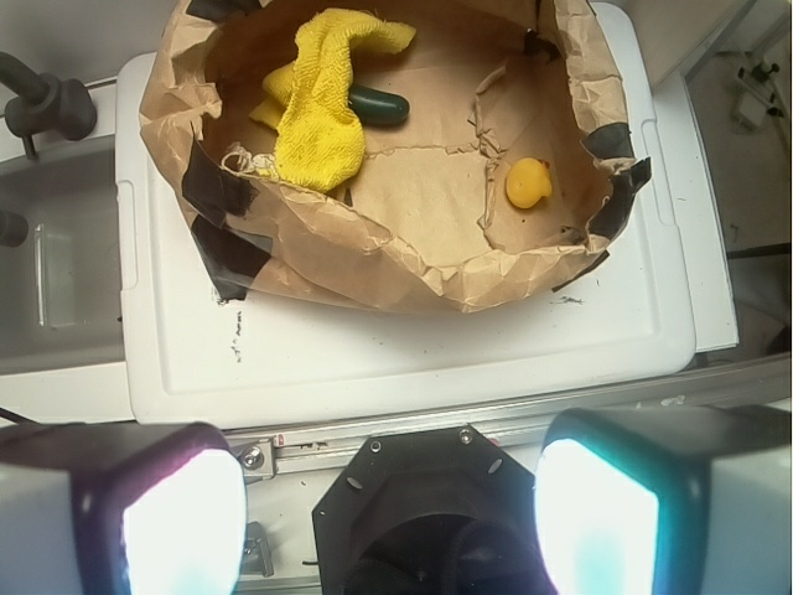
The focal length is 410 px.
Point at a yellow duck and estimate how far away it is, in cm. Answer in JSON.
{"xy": [527, 184], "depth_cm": 27.6}
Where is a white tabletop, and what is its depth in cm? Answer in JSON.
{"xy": [371, 347], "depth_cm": 28.8}
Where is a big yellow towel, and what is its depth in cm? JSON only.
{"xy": [321, 107], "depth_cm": 26.6}
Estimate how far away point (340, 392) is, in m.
0.286
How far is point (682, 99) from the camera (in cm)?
30.0
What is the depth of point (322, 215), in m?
0.193
